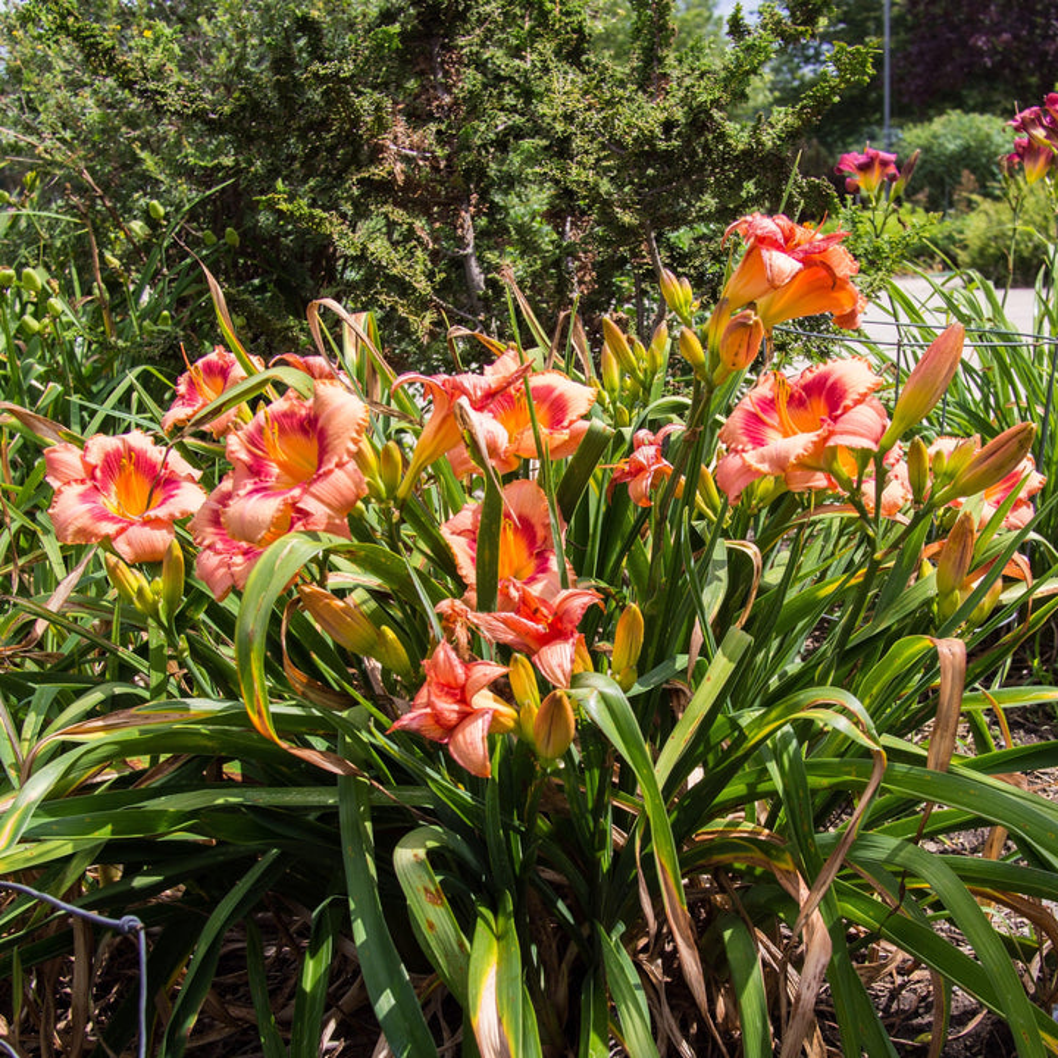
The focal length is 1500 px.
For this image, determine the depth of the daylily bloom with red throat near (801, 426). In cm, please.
Around 116.5 cm.
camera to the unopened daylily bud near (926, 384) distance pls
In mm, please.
It's 1087 mm away.
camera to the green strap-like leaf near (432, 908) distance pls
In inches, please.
About 41.2 in from the camera.
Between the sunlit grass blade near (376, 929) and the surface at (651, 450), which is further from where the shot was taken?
the surface at (651, 450)
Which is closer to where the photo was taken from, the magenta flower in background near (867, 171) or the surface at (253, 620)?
The surface at (253, 620) is closer to the camera.
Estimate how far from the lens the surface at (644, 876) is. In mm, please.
The camera is 1150 mm from the surface at (644, 876).
